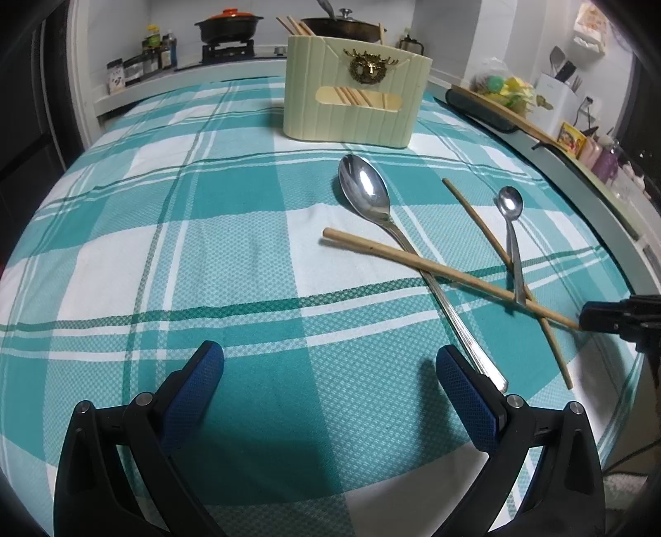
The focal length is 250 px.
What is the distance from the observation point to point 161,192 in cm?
17.9

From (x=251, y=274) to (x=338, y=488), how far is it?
0.12m

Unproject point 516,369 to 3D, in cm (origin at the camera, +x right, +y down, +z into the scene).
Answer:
(11.4, 5.8, 11.5)

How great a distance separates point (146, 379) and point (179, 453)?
0.129 feet

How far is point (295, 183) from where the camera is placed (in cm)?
20.0

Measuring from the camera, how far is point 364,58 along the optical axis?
18.3cm

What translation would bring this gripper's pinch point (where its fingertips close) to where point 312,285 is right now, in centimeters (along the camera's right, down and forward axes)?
(-0.9, -2.8, 0.8)

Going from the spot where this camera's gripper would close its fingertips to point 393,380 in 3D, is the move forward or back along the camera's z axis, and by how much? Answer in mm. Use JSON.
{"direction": "back", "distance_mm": 21}

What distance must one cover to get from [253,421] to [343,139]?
27.9 cm

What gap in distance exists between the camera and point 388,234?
0.565ft

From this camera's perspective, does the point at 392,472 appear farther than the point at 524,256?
No

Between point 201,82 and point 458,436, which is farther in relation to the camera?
point 201,82

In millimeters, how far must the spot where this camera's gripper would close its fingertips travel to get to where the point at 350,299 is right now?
25

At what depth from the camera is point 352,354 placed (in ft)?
0.38

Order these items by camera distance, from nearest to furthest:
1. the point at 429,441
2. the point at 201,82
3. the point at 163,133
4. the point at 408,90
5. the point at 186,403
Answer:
the point at 186,403
the point at 429,441
the point at 408,90
the point at 163,133
the point at 201,82

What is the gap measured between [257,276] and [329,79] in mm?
212

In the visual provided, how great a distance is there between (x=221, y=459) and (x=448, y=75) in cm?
121.1

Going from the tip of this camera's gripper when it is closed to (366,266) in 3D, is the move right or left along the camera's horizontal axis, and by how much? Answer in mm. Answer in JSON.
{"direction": "right", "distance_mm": 23}

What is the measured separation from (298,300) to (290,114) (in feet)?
0.71

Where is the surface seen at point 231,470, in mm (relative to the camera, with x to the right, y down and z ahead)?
(-39, 80, 76)

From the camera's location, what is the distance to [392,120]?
246 mm

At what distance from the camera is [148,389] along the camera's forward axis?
0.294 ft

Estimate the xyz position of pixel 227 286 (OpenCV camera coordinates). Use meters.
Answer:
(-0.056, 0.007, 0.132)

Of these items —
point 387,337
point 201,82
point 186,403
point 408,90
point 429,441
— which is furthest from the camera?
point 201,82

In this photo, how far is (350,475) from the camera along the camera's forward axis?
8.0 centimetres

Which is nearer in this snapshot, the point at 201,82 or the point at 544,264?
the point at 544,264

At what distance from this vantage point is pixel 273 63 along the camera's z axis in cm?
48.9
